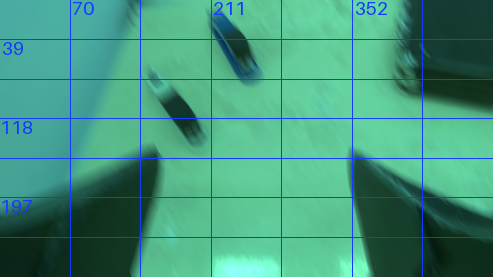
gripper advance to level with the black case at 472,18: 28.7 centimetres.
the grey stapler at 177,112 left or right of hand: Left.
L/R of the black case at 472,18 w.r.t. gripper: Right.
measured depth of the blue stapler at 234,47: 46.5 centimetres.
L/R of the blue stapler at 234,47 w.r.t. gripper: Left.
